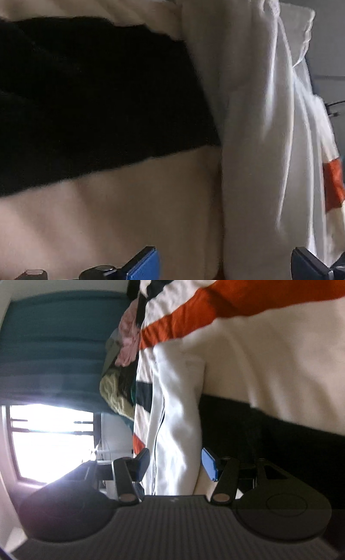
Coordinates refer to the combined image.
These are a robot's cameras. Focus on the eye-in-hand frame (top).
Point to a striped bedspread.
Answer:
(53, 222)

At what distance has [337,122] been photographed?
1.52m

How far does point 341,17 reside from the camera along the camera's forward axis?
4.650 ft

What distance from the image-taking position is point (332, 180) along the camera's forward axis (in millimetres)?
483

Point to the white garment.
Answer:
(258, 145)

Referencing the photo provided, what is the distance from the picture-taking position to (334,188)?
0.48 m

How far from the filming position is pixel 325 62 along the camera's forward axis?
4.891 ft
